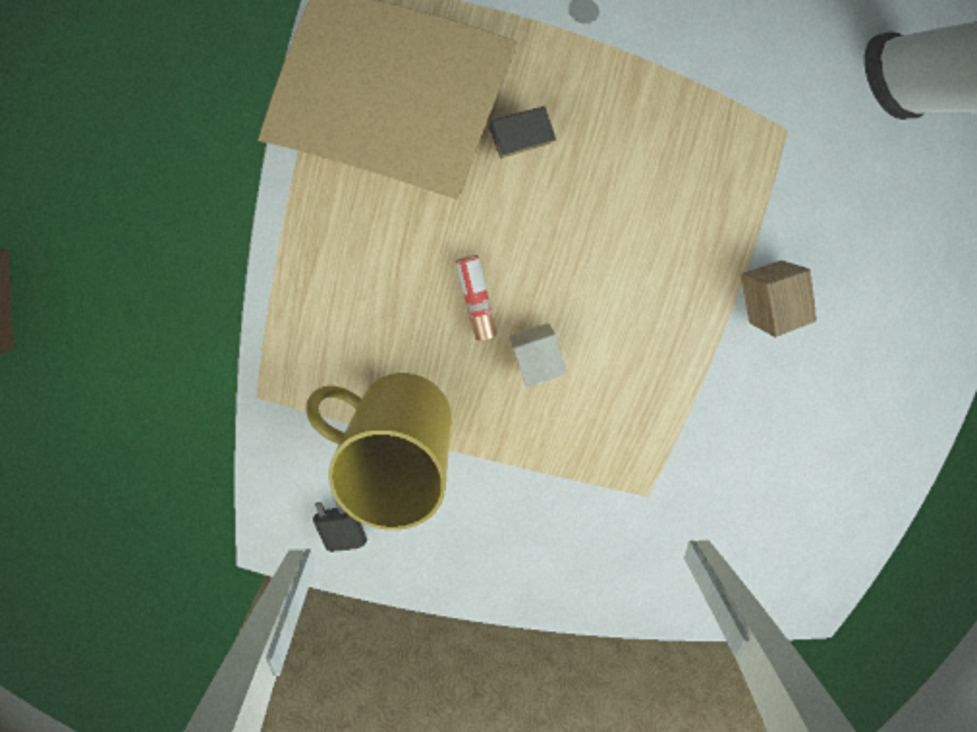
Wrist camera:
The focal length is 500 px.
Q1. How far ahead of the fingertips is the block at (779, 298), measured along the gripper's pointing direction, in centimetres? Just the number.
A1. 25.8

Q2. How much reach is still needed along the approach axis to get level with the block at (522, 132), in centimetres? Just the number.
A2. 26.9

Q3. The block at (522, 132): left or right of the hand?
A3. right

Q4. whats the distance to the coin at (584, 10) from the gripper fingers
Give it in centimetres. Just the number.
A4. 39.5

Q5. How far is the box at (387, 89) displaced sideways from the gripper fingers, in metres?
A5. left: 0.060

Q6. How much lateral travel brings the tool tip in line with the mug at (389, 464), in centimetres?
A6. left: 7.0

